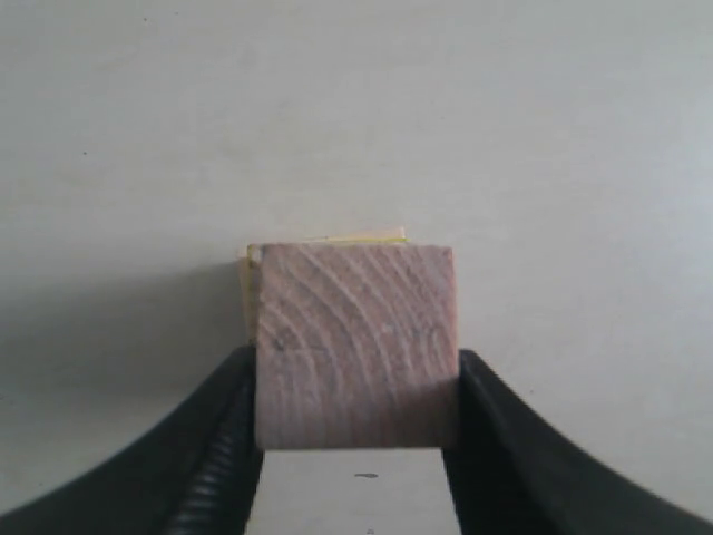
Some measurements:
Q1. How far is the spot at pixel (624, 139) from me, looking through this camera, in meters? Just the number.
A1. 0.370

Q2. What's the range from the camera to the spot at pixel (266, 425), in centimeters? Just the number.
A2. 10.3

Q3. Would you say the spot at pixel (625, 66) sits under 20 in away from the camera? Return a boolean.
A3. True

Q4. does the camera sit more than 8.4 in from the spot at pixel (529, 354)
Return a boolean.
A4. True

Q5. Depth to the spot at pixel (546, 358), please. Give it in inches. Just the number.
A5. 13.8

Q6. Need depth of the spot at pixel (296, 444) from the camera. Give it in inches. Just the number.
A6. 4.1

